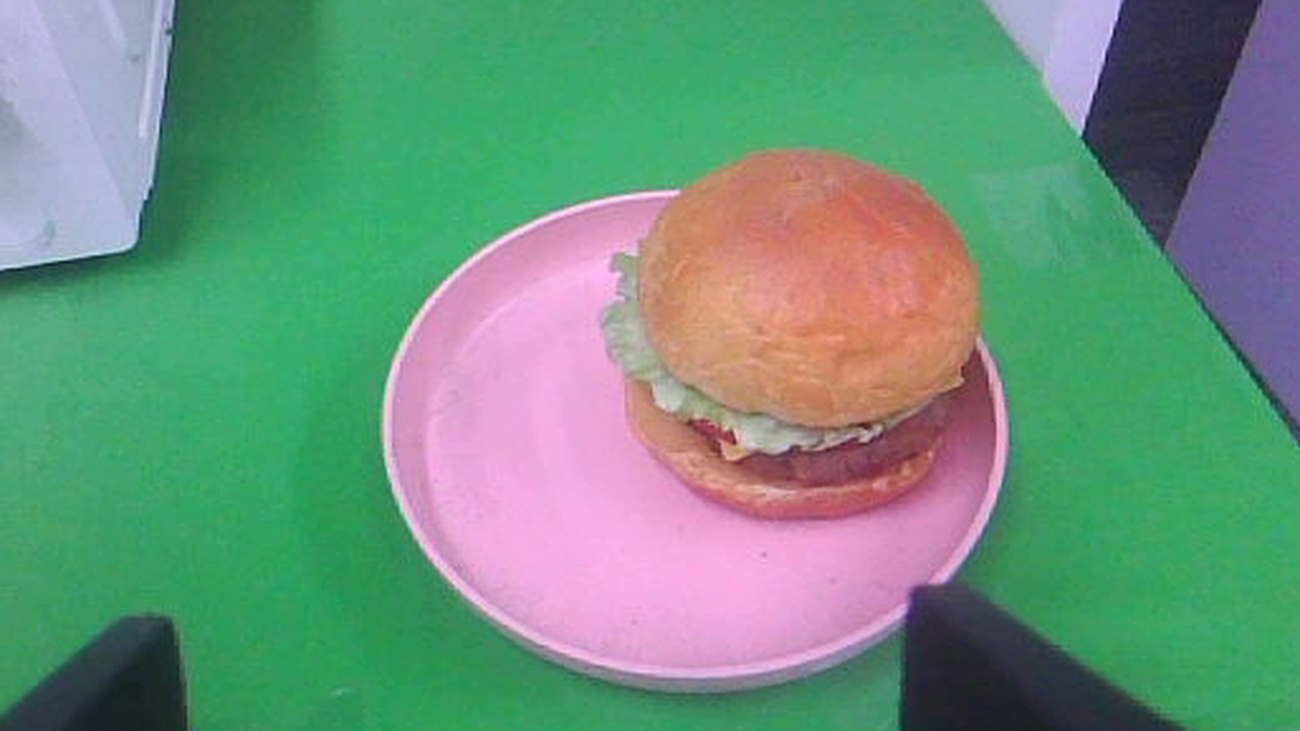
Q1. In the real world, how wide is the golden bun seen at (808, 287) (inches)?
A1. 4.0 inches

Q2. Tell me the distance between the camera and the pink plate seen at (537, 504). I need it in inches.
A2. 17.1 inches

